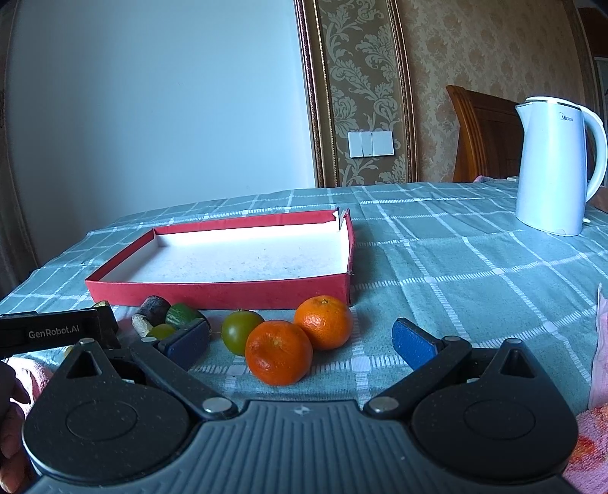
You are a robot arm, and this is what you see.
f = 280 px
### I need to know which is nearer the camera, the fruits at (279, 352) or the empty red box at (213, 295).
The fruits

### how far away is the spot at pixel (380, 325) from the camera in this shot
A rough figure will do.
219 millimetres

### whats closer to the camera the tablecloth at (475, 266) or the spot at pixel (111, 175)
The tablecloth at (475, 266)

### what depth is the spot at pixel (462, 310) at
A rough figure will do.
221 millimetres

